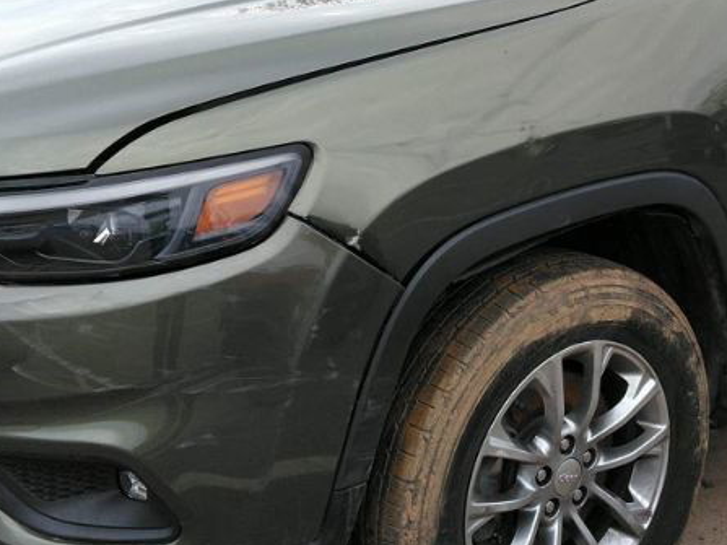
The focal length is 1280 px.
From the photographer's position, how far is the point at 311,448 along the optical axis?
6.88ft

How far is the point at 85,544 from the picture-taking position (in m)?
2.11

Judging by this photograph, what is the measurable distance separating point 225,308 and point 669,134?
93 centimetres

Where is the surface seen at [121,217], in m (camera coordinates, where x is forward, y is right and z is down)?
(1.98, -0.36, -0.09)

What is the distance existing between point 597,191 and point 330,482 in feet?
2.28

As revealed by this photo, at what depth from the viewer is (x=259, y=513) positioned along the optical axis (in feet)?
6.88

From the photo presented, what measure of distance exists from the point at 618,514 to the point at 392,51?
1040 millimetres

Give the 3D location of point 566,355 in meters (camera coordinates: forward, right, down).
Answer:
(2.37, 0.38, 0.15)

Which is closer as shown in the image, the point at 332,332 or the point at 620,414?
the point at 332,332

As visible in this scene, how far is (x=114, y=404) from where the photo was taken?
199 cm

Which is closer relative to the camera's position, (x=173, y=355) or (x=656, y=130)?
(x=173, y=355)

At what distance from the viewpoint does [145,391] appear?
6.50 ft

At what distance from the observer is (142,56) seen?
2163 millimetres

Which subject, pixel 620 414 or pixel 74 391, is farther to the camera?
pixel 620 414

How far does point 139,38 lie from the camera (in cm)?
226

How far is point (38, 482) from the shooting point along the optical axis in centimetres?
212

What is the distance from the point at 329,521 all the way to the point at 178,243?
0.54 meters

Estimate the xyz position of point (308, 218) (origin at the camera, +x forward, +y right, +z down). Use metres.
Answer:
(2.00, -0.08, -0.08)

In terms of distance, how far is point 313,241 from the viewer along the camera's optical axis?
6.57ft

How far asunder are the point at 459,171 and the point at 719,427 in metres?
1.11

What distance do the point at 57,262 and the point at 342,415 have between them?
502 mm
